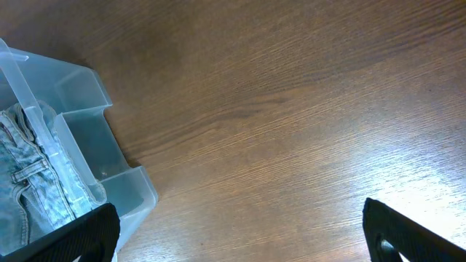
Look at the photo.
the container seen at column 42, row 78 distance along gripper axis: 23.6 cm.
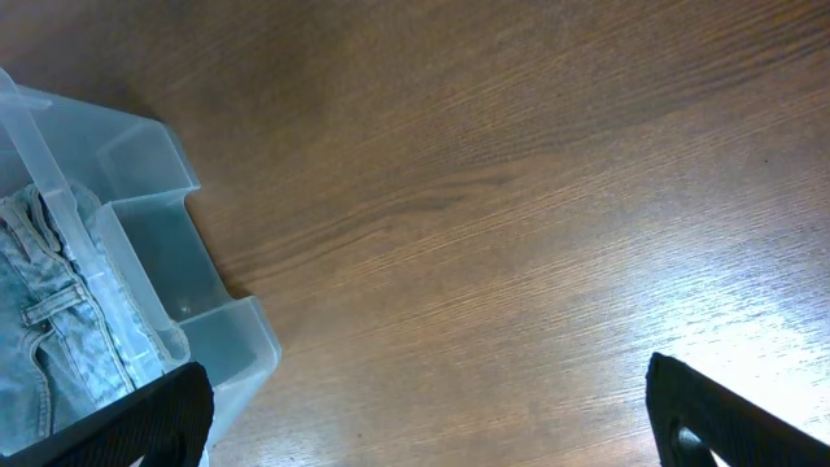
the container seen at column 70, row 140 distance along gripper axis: 22.7 cm.
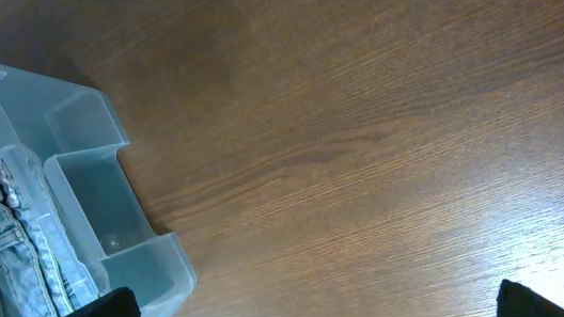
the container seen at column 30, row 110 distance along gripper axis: 25.2 cm.
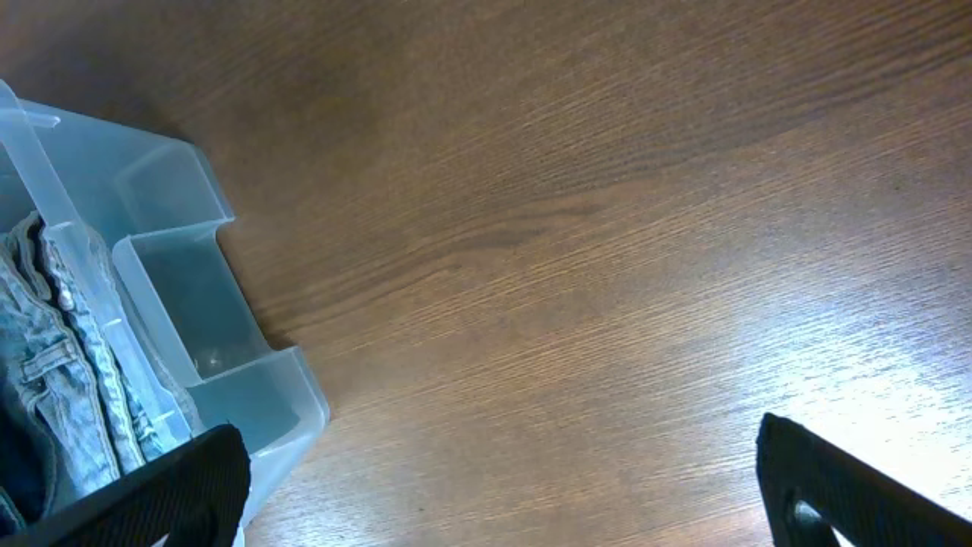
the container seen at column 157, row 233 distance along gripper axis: 20.8 cm.
